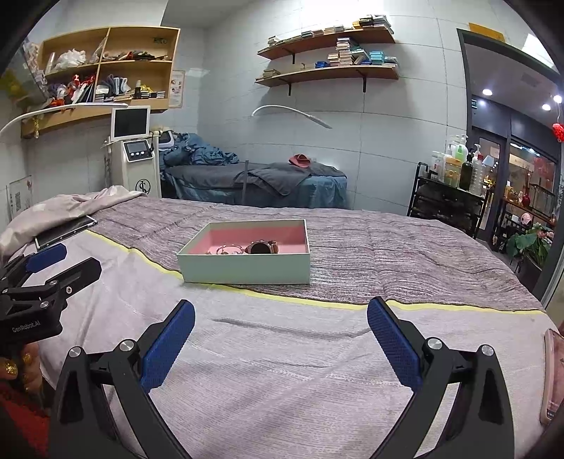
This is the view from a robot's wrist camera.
Of the spot at pixel (152, 130) and the spot at pixel (123, 107), which one is farther from the camera?
spot at pixel (152, 130)

Not the pixel distance, the real one: how far is the spot at pixel (191, 291) from the spot at pixel (462, 258)? Report lengths in m. Just the number.
0.53

The spot at pixel (462, 258) — depth? Report lengths in m. Just the number.
0.35

Which is the more distant of the spot at pixel (280, 59) and the spot at pixel (187, 135)?
spot at pixel (187, 135)

how far apart the spot at pixel (187, 135) and the spot at pixel (152, 130)
Report lengths in m. Just the number.
0.58

What is the distance between the camera and the spot at pixel (191, 291)? Report lengths in m. Just the number.
0.29

The spot at pixel (354, 138) is how far from the camera? Report lengths in m. Just the number.
1.36

